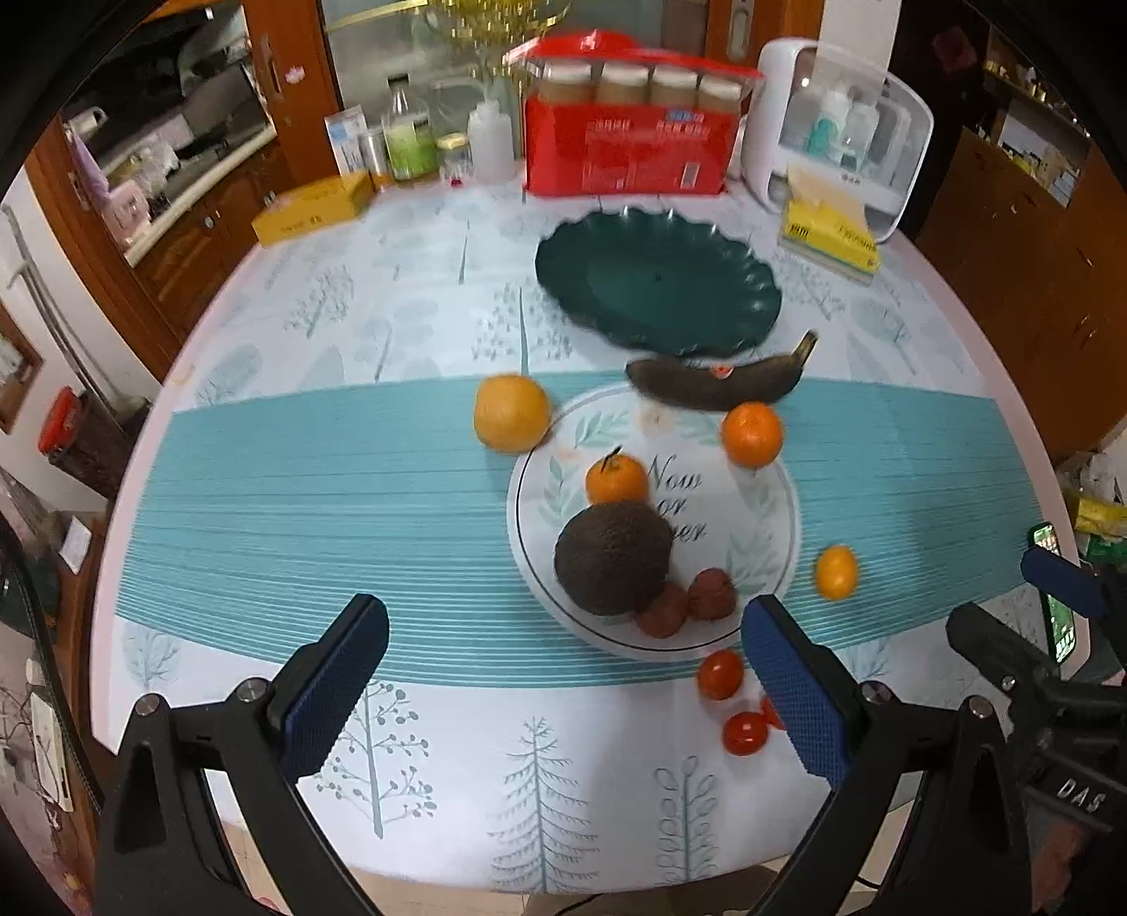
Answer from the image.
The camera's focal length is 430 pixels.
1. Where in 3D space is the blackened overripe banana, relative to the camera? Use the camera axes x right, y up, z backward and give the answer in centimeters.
(7.9, 6.6, -28.9)
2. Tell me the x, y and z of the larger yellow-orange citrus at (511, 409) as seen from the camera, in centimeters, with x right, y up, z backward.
(-3.1, 4.2, -26.5)
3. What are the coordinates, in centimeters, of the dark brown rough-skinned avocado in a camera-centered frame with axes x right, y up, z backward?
(2.5, -3.7, -21.0)
